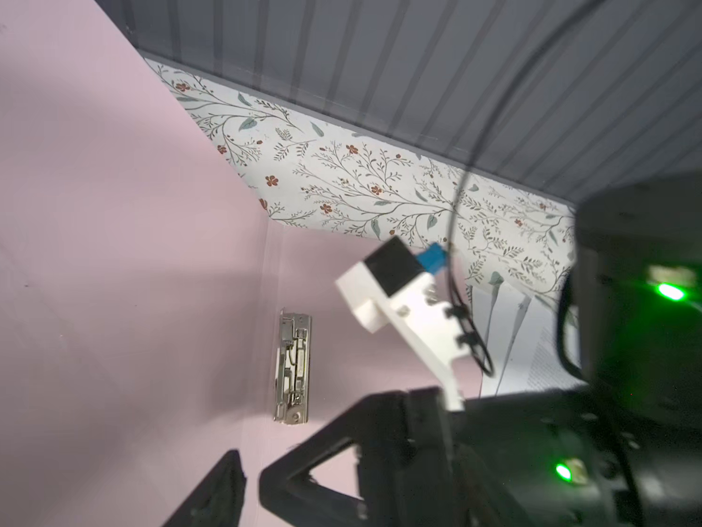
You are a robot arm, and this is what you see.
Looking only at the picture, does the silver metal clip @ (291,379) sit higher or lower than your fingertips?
higher
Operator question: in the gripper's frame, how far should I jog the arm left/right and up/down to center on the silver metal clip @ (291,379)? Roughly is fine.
left by 0.05 m, down by 0.11 m
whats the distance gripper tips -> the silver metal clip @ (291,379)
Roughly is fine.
~0.20 m
